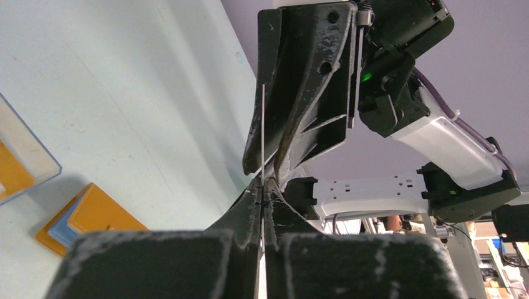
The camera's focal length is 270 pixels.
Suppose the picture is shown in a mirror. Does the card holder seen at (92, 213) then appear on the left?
no
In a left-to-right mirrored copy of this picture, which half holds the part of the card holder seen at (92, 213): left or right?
right
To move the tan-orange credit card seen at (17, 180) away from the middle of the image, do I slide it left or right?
left
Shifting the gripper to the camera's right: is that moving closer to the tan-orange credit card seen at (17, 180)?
no
